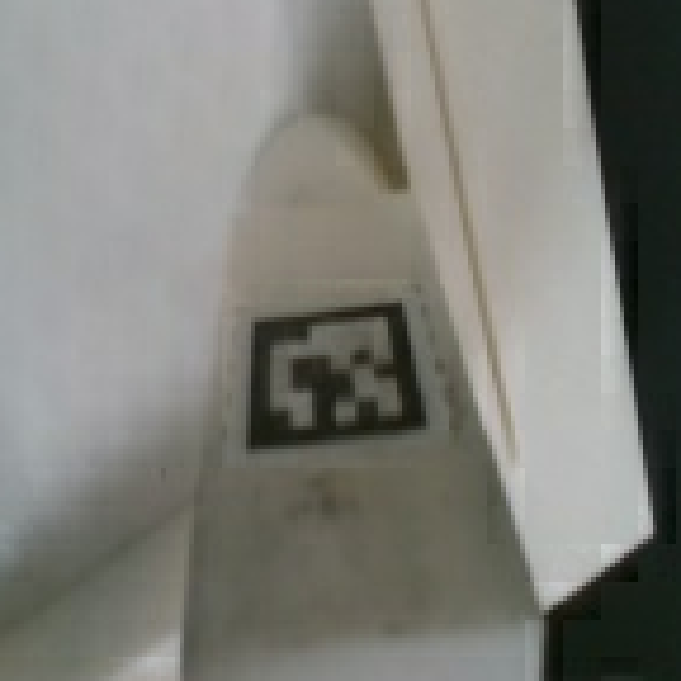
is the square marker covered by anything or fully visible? It's fully visible, with nothing covering it.
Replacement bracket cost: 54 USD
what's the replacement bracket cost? The replacement bracket costs 54 USD.
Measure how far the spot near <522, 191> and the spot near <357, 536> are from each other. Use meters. 0.065m
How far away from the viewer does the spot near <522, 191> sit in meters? 0.126m
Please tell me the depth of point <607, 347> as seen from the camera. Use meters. 0.133m
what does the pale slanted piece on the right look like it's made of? It looks like smooth, rigid plastic, though painted material is possible.
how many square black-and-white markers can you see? Just one.
